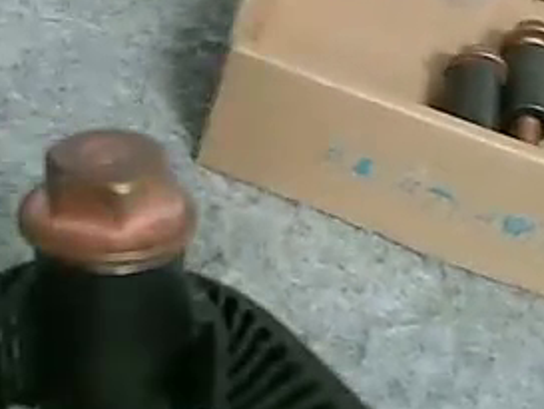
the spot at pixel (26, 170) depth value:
26 centimetres
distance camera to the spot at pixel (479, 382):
26 centimetres
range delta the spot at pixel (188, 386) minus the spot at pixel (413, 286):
-15 centimetres
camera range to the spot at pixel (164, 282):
11 centimetres
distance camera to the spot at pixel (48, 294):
11 centimetres
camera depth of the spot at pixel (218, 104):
25 centimetres
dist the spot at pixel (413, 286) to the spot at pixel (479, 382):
3 centimetres
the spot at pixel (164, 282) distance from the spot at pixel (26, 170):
16 centimetres
